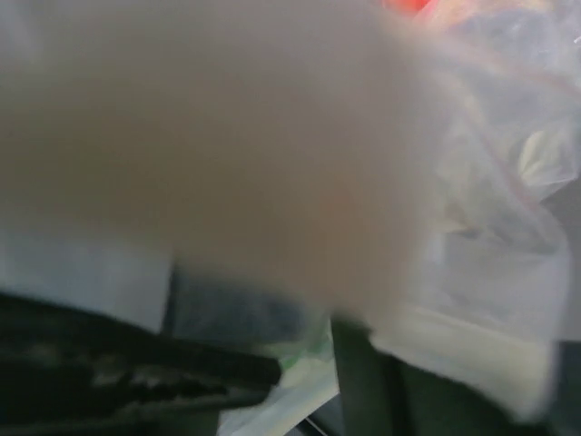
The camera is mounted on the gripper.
**Question:** Estimate the distance between the camera and the spot at pixel (x=352, y=387). (Unit: mm)
**Answer:** approx. 88 mm

**Question:** Estimate the distance between the camera and the spot at pixel (x=547, y=360). (Unit: mm)
**Answer:** approx. 33 mm

**Question:** Estimate the distance between the camera and the spot at pixel (x=371, y=397). (Unit: mm)
**Answer:** approx. 68 mm

**Question:** Estimate the distance between the camera and the spot at pixel (x=382, y=409). (Unit: mm)
**Answer:** approx. 62 mm

**Question:** Estimate the distance between the camera and the spot at pixel (x=382, y=386). (Unit: mm)
**Answer:** approx. 61 mm

**Question:** Estimate the distance between the camera and the spot at pixel (x=91, y=384). (Unit: mm)
**Answer:** approx. 42 mm

**Question:** What's the camera depth reading for the spot at pixel (x=517, y=358) in mm?
**Answer:** approx. 34 mm

